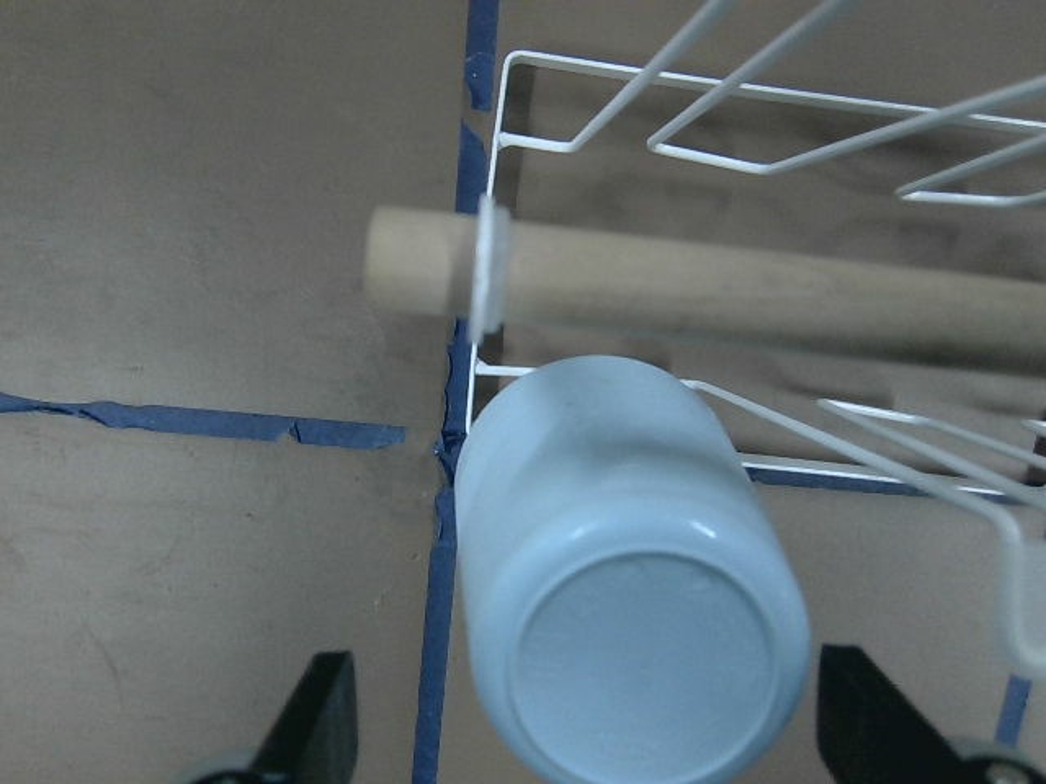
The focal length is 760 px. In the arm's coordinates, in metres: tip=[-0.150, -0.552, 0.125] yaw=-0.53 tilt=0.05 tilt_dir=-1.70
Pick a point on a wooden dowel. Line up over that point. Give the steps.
Wooden dowel: at (734, 288)
Where the gripper would land: (583, 670)
Offset right in the picture ~ 0.015 m
Offset up in the picture ~ 0.081 m
Picture right, in the arm's axes = (cos(yaw), sin(yaw)) = (cos(-0.53), sin(-0.53)) = (0.863, -0.506)
Picture up, in the arm's axes = (-sin(yaw), cos(yaw)) = (0.506, 0.863)
Move = offset right * picture right + offset up * picture up = 0.015 * (0.863, -0.506) + 0.081 * (0.506, 0.863) = (0.054, 0.062) m
Target = tip + move = (-0.150, -0.552) + (0.054, 0.062) = (-0.096, -0.490) m
Distance to move = sqrt(0.054**2 + 0.062**2) = 0.082 m
Already lined up (within 0.02 m)? 0.082 >= 0.02, so no
